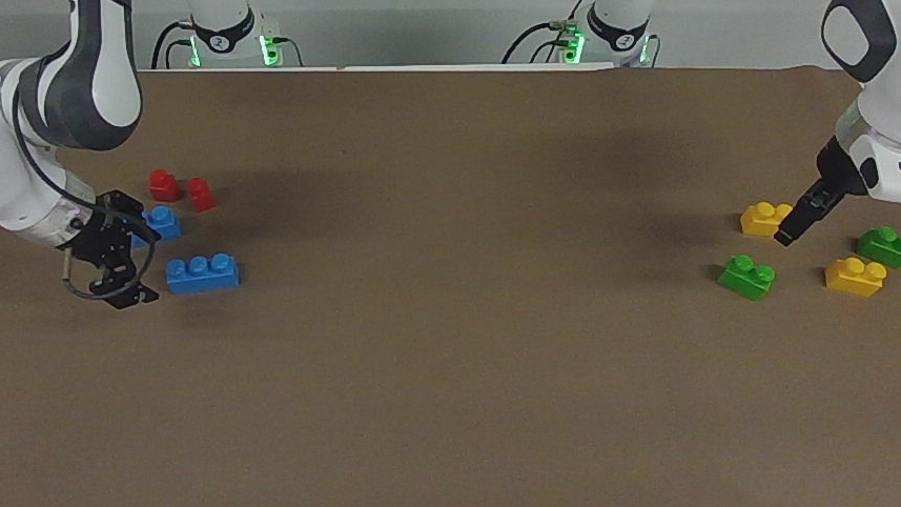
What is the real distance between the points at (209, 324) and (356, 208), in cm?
28.6
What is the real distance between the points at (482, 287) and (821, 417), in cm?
48.8
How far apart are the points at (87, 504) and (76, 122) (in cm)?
48.3
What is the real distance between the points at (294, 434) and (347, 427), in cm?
6.9
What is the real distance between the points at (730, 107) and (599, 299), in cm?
49.5
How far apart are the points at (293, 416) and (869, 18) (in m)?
0.812
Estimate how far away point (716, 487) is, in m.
0.812
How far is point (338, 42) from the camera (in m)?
2.004
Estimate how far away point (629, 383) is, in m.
0.896
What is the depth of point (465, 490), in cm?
81.0
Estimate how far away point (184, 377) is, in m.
0.886
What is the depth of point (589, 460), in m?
0.834
